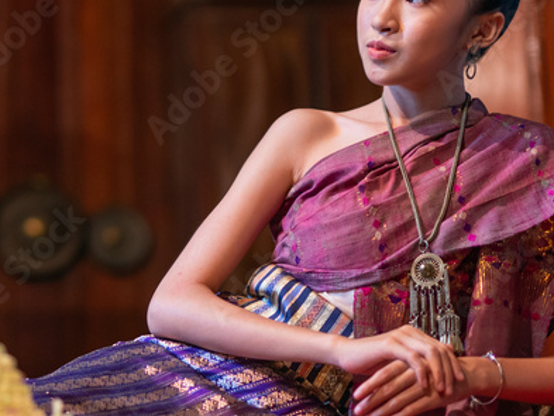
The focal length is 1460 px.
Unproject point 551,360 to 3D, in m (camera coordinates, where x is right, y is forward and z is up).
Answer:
(0.38, 2.10, -0.21)

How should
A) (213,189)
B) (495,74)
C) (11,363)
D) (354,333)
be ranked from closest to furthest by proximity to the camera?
(11,363) < (354,333) < (495,74) < (213,189)

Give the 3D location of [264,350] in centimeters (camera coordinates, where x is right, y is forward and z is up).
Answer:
(-2, 204, -20)

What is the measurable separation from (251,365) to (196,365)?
81 mm

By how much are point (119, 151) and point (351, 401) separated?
3.84 metres

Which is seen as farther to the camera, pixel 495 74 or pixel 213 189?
pixel 213 189

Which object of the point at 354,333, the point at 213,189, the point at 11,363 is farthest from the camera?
the point at 213,189

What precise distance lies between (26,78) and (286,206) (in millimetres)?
3626

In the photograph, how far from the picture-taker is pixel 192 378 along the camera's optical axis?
7.00ft

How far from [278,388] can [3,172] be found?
3720 millimetres

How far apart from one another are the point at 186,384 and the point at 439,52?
62cm

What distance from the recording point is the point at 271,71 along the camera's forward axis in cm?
586

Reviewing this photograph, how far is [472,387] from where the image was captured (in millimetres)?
1961

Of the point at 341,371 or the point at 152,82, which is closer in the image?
the point at 341,371

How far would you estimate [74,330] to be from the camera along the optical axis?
18.5 ft

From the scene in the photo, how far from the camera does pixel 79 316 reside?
564 centimetres

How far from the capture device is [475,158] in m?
2.22

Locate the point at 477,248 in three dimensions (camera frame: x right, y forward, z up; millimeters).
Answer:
(292, 2182, -60)

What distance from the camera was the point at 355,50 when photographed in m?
5.88

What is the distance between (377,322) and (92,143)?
3791mm

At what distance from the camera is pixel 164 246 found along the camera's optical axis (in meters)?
5.81

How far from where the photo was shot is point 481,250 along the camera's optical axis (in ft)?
7.14
